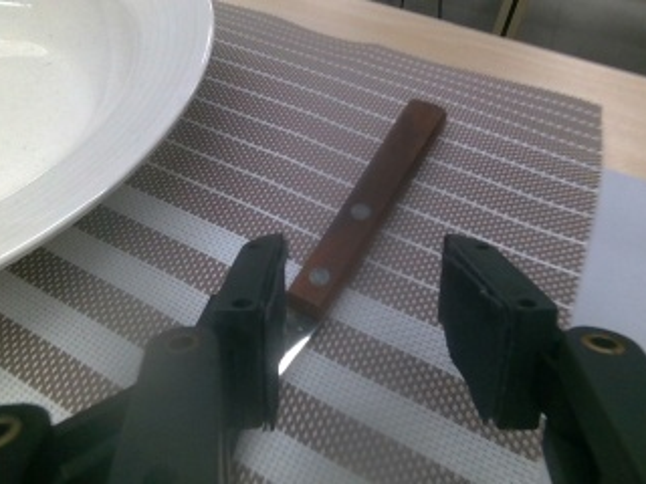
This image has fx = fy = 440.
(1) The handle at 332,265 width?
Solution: 0.5 in.
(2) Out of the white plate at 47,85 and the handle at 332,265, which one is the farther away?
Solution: The white plate.
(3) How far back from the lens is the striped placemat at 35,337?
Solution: 4.9 in.
